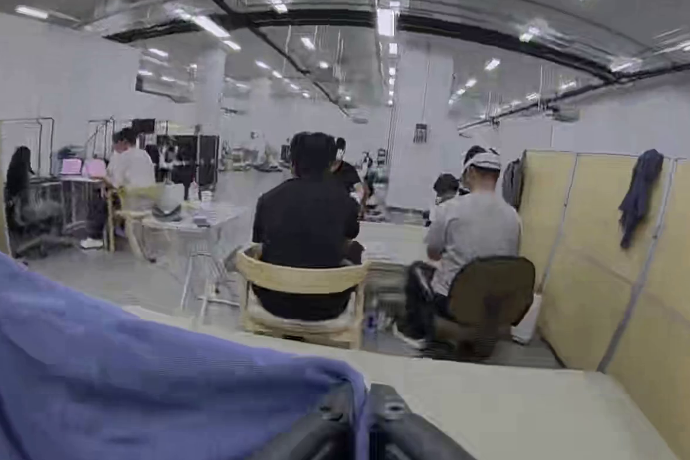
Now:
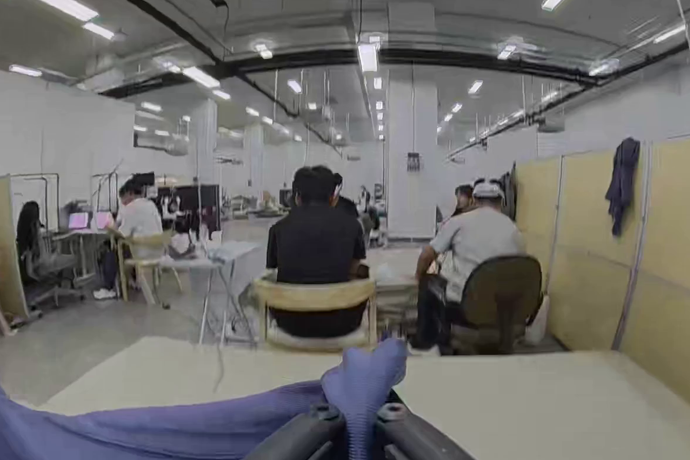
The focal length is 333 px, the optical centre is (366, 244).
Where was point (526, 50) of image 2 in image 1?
[550, 35]
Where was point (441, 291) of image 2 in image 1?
[428, 283]
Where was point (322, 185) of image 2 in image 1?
[319, 156]
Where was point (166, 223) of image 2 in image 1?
[161, 173]
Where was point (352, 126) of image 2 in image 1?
[363, 89]
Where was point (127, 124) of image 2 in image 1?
[131, 68]
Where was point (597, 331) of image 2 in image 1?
[588, 341]
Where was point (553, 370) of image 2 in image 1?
[541, 389]
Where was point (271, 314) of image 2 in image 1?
[253, 290]
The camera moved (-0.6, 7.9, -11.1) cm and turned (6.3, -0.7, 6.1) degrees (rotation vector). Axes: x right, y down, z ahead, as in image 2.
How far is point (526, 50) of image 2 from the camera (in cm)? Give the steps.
Match in image 1: (550, 35)
Lens distortion: too large to triangulate
Estimated depth ~ 578.7 cm
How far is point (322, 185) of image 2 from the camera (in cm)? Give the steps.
Match in image 1: (319, 156)
Lens distortion: small
Corrected for the turn = (319, 156) rotated by (-6.3, 0.7, -6.1) degrees = (317, 199)
Shift in y = 199 - 185 = 14 px
Pixels from centre = 199 - 244 = -45 px
Depth = (focal length * move down - pixels from centre * move ahead) / shift = (333 * 7.9 - (-45) * (-11.1)) / 14 = (2630.7 - 499.5) / 14 = 2131.2 / 14 = 152.2 cm
